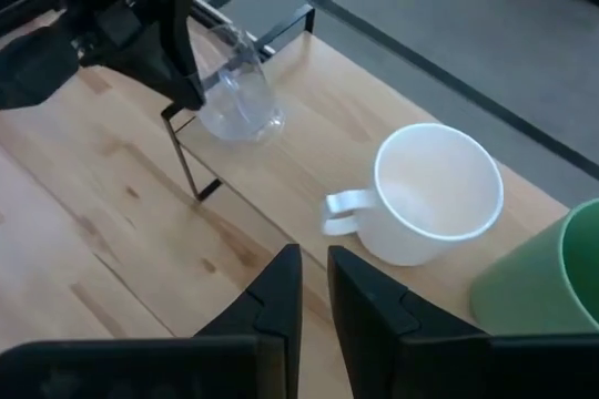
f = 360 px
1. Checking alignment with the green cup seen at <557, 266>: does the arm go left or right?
right
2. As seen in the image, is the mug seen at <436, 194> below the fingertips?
no
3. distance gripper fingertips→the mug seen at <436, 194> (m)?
approximately 0.196 m
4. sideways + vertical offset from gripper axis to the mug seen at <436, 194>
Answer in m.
0.101 m to the right, then 0.037 m down
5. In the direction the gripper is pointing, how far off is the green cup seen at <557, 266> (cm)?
approximately 6.3 cm
